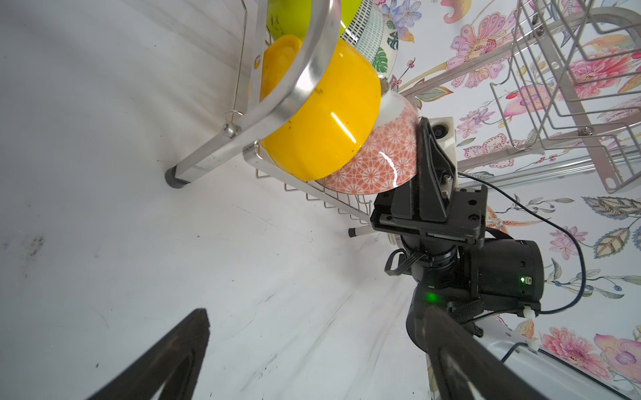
Query: In this image, how far are the gripper's fingertips from the coral-patterned bowl at pixel (378, 156), in centimeters?
Result: around 12.3 centimetres
Query: How much more must the gripper move forward for its fingers to be level with the yellow bowl at pixel (322, 114), in centimeters?
Result: around 9.2 centimetres
Query: What left-right and up-down translation of the end effector aligns it with the yellow bowl at pixel (322, 114), leaving depth alone, in centimeters?
Result: right: 0.5 centimetres and up: 6.6 centimetres
